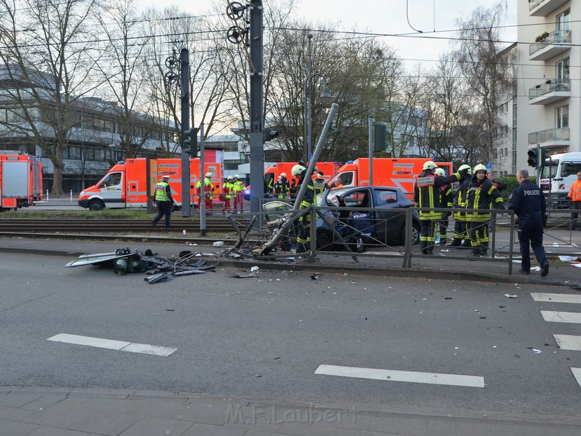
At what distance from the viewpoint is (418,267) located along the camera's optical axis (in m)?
10.3

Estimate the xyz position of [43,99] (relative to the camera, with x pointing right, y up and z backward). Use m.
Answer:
(-19.07, 9.16, -44.35)

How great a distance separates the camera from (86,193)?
2733cm

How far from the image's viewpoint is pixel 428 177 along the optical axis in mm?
11738

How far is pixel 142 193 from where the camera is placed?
90.7 ft

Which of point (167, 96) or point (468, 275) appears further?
point (167, 96)

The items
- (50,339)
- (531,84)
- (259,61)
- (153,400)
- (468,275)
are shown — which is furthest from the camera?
(531,84)

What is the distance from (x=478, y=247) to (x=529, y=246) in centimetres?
83

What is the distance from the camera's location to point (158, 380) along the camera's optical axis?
5.20 m

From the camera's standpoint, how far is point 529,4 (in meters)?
41.2

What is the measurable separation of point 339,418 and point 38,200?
95.2 feet

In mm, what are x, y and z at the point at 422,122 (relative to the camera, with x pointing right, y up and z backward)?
(10439, 7596, -45410)

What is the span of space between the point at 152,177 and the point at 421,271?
19.5m

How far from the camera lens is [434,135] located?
1814 inches

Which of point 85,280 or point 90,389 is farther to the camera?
point 85,280

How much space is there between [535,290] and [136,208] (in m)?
21.8

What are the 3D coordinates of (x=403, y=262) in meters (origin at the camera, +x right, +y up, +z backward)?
(2.03, -0.79, -10.27)

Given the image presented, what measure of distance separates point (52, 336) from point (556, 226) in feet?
30.5

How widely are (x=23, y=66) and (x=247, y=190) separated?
904 inches

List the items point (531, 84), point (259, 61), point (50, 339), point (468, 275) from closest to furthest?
point (50, 339), point (468, 275), point (259, 61), point (531, 84)

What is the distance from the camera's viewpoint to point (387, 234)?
34.6 ft

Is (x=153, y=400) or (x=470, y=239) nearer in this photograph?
(x=153, y=400)

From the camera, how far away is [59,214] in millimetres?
23111
